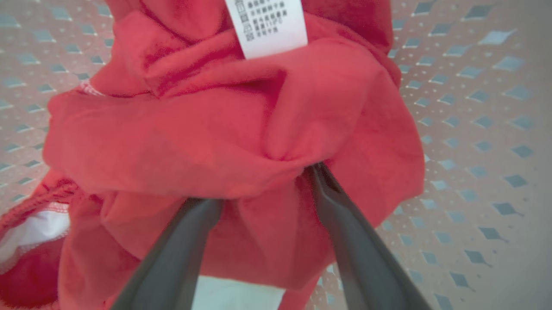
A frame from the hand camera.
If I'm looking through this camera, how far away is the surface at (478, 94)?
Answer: 0.086 m
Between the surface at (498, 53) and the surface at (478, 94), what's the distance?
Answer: 0.018 m
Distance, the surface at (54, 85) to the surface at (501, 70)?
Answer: 0.222 m
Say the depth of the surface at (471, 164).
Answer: 0.093 m
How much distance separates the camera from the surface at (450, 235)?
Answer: 0.095 m
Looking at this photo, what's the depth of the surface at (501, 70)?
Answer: 0.075 m
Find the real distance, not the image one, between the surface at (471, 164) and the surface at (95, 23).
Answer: 0.210 m
